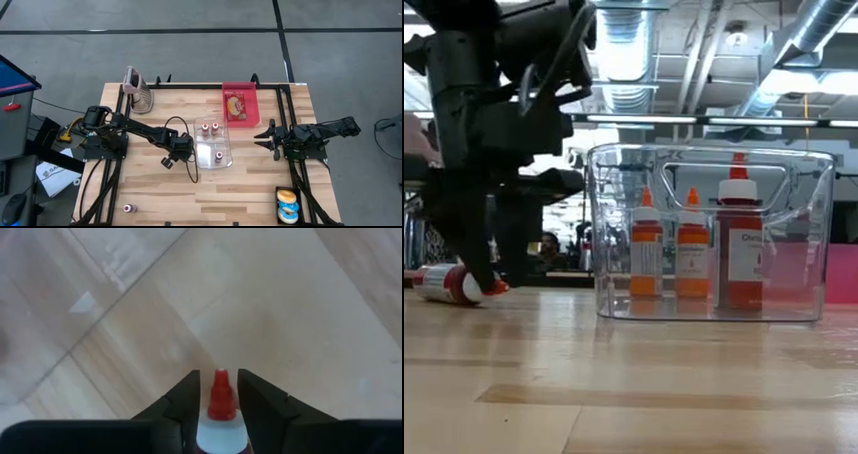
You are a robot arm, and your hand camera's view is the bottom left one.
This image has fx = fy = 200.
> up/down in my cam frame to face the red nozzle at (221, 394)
Down
